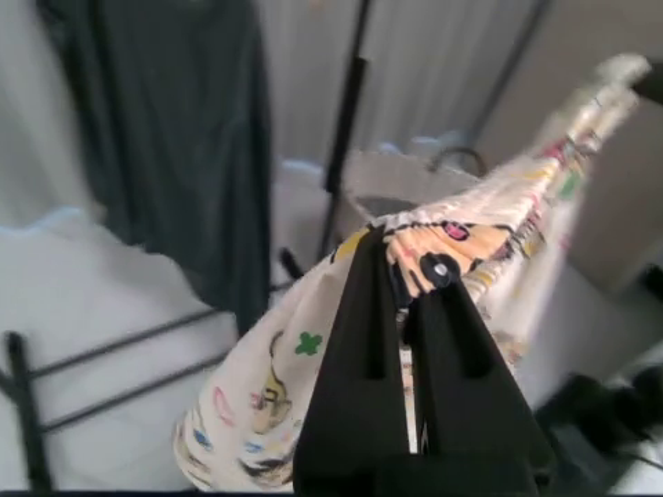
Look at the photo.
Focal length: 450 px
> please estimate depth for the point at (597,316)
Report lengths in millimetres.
Looks like 1480 mm.
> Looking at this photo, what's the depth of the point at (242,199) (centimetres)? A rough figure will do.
65 cm or so.
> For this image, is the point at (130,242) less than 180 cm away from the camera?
Yes.
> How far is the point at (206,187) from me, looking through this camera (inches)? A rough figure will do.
About 27 in from the camera.
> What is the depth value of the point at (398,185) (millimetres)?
Close to 1170 mm.
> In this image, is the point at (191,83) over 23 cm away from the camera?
Yes.
